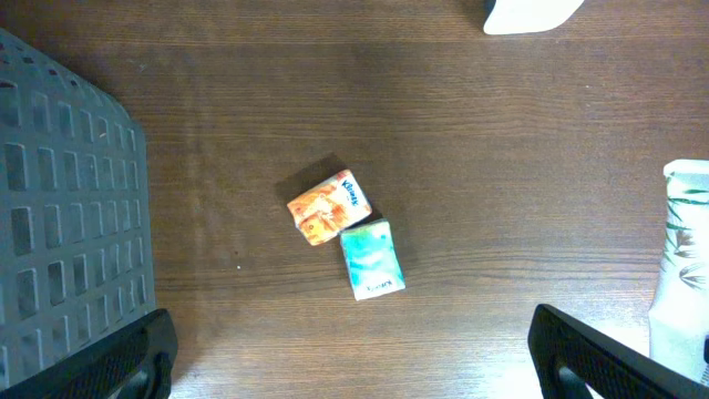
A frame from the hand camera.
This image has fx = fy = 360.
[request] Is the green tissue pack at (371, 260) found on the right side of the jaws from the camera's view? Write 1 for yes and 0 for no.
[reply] 1
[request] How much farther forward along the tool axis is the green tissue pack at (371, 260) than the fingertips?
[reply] About 23.5 centimetres, forward only.
